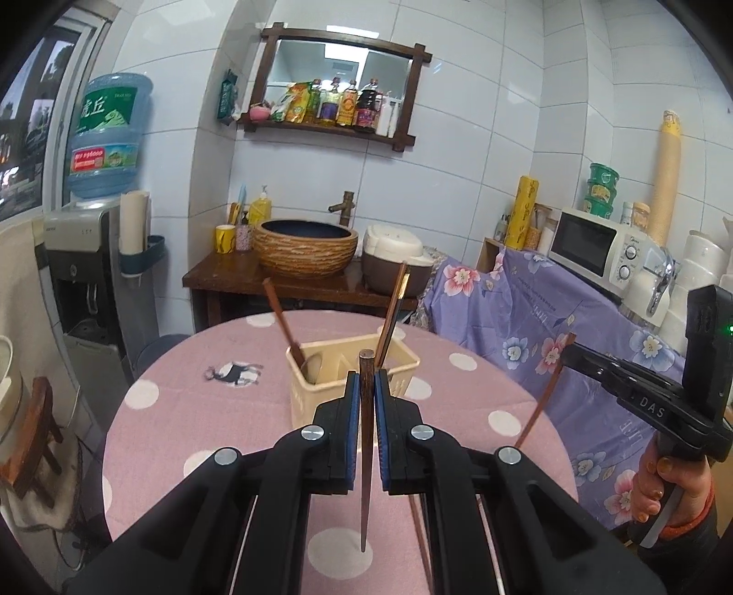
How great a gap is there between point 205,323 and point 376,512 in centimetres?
97.1

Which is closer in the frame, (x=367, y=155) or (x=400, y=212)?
(x=367, y=155)

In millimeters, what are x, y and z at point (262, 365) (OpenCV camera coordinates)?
(-193, 108, 484)

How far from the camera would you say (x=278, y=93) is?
922 mm

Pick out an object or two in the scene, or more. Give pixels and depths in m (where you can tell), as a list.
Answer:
- dark brown chopstick (365, 457)
- wooden stool (36, 425)
- water dispenser (87, 284)
- pink dotted table (192, 412): 0.345 m
- cream utensil basket (311, 389): 0.252 m
- purple flowered cloth (549, 320): 0.864 m

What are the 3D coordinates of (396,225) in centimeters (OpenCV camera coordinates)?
(13.8, -38.1, 126.9)

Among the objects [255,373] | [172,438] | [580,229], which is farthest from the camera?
[580,229]

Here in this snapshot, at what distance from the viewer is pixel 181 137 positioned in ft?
2.023

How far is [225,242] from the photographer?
99.9 centimetres

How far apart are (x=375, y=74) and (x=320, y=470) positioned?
4.560 ft

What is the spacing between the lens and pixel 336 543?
22.7 centimetres

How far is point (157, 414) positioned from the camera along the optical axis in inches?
12.38

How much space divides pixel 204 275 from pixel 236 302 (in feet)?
0.566

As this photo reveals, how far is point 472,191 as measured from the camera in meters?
1.238

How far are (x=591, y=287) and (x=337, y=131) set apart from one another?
1.120 metres

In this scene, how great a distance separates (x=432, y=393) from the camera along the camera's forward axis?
50.1cm

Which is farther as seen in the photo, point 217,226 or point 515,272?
point 515,272

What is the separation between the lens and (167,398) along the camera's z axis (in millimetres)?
349
